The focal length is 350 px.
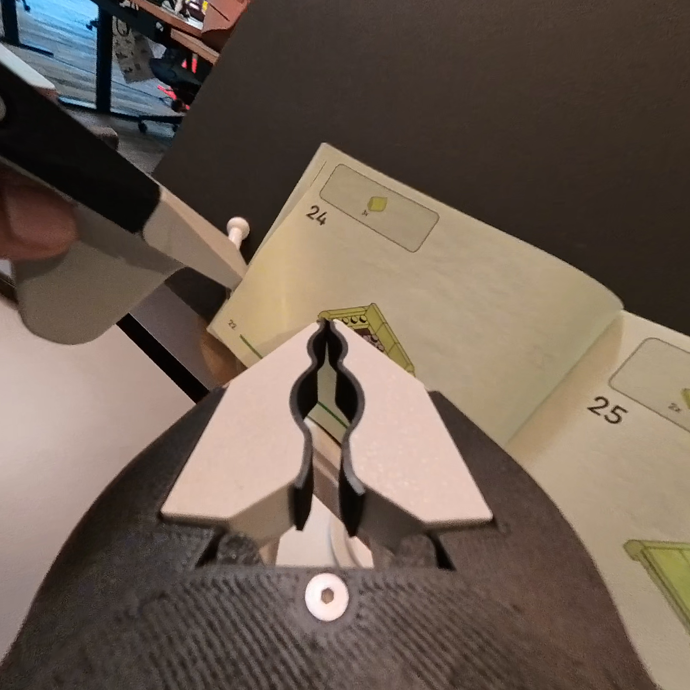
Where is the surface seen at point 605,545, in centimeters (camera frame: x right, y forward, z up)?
(8.5, 11.8, -6.6)

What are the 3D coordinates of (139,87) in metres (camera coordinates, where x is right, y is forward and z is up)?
(-1.974, 3.333, 2.451)

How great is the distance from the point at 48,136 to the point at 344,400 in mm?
91

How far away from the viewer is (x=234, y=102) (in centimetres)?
17.1

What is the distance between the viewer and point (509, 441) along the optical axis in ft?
0.43

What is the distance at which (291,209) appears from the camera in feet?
0.52

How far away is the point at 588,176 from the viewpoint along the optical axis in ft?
0.42

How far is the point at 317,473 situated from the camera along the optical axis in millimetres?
136

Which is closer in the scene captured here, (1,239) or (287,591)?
(287,591)

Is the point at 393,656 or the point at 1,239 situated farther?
the point at 1,239

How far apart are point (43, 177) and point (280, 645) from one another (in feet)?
0.33

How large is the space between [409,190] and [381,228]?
18mm

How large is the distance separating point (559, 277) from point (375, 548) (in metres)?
0.11

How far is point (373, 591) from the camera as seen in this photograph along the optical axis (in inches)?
1.95

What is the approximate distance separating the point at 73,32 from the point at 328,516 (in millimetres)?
5349

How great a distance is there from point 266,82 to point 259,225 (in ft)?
0.22

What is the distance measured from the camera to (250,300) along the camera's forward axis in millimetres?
158

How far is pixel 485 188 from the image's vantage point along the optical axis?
5.38 inches

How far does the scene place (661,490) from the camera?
11.5 cm

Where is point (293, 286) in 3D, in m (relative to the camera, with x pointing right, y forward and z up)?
(-0.023, 0.155, 0.025)
